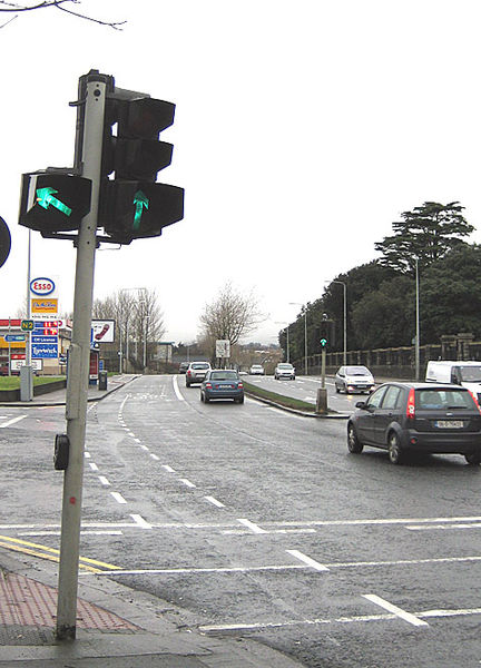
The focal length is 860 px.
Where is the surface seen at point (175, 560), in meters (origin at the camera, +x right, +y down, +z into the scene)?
(-0.63, 2.19, 8.25)

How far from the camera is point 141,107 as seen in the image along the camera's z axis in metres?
5.59

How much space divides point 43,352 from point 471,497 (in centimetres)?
3309

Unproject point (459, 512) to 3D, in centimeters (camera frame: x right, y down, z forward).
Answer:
(277, 226, 1084)

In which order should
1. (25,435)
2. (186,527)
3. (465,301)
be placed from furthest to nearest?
(465,301), (25,435), (186,527)

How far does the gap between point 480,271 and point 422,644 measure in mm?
62435

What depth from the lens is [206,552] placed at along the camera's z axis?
8609mm

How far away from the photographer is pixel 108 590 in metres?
7.07

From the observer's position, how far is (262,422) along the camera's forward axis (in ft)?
91.9

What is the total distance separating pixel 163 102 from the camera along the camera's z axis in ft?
18.4

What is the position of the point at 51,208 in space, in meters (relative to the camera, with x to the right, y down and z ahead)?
(-1.19, -0.79, 5.38)

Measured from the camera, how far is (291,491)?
1274 centimetres

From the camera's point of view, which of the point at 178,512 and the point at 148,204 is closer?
the point at 148,204

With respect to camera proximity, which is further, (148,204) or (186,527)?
(186,527)

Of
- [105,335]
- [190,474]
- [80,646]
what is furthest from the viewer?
[105,335]

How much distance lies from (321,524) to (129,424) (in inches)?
678

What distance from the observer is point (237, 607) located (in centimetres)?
662

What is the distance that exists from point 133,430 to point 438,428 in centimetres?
1133

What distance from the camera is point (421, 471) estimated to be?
15.0 meters

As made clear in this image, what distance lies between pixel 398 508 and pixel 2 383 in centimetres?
3925

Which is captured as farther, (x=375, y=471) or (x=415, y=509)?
(x=375, y=471)

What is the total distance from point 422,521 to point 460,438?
18.6ft

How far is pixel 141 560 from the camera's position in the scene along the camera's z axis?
8266mm
